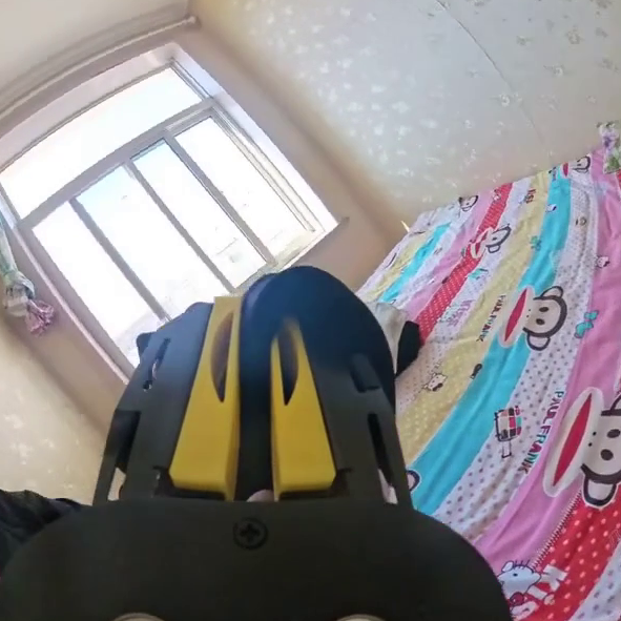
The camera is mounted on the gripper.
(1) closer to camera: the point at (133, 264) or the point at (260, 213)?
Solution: the point at (133, 264)
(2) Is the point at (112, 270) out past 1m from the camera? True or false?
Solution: true
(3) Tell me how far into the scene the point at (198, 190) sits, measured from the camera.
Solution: around 1.92m
